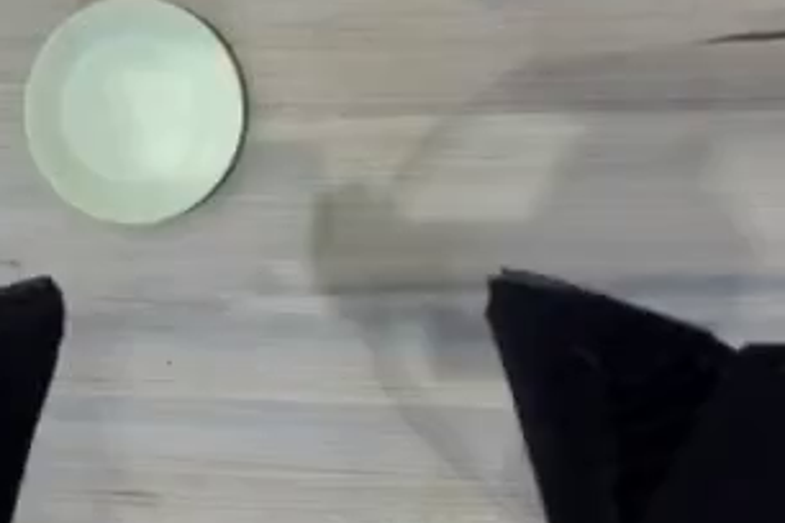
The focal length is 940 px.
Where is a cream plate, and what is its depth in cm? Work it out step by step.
Location: (134, 111)
Opposite edges: (26, 111), (244, 111)
Size in the image = 244 - 26 = 218 px
Real size ≈ 11.6 cm
Distance = focal length × real size / size in the image = 940 × 11.6 / 218 = 50.0 cm
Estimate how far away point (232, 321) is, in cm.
48.3
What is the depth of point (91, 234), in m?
0.492
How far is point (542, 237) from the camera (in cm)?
45.2
